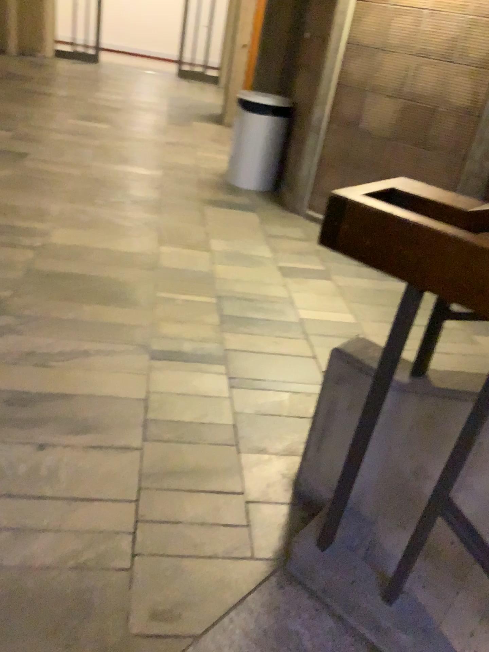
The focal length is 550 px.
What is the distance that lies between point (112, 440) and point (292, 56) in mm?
4104

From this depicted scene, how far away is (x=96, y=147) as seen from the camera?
4.89m

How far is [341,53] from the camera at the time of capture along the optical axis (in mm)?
3621

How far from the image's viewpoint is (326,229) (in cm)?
111

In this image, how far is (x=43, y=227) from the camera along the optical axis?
123 inches

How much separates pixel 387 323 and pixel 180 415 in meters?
1.33

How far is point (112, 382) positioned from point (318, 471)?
82 centimetres

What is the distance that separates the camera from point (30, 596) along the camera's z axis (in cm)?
121

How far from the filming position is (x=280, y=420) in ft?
6.34

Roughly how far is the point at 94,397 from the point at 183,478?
47 cm

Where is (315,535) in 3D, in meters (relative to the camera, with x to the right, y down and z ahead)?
(0.19, 0.56, 1.41)

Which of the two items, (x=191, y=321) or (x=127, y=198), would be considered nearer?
(x=191, y=321)

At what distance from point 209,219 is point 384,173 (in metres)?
1.23

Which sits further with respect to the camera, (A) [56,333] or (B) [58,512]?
(A) [56,333]

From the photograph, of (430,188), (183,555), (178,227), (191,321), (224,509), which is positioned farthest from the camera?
(178,227)

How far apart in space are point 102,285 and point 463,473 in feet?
6.27

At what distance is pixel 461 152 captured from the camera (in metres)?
3.30

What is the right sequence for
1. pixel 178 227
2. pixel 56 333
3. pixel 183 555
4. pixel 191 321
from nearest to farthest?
pixel 183 555, pixel 56 333, pixel 191 321, pixel 178 227

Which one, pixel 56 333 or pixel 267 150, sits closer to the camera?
pixel 56 333

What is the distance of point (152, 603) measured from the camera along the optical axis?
124 centimetres

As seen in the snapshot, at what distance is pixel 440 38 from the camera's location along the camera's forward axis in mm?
3221

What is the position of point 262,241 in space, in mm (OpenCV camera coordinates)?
(123, -505, 3578)

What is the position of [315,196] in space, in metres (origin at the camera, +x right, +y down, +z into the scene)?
(0.53, -0.91, 4.04)
